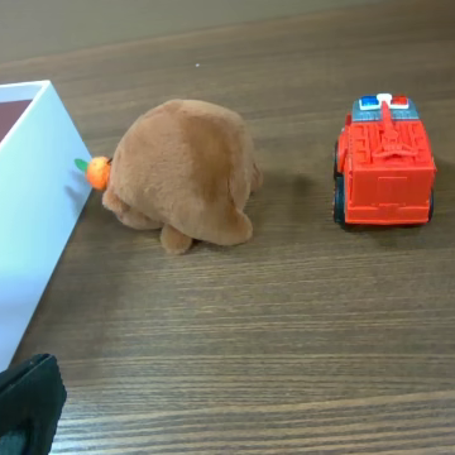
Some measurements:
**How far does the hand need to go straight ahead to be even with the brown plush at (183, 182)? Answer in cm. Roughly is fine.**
17 cm

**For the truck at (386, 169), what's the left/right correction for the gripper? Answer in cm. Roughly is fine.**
7 cm right

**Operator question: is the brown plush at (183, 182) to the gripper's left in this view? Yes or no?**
Yes

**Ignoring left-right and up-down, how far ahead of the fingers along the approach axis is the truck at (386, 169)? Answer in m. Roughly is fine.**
0.15 m

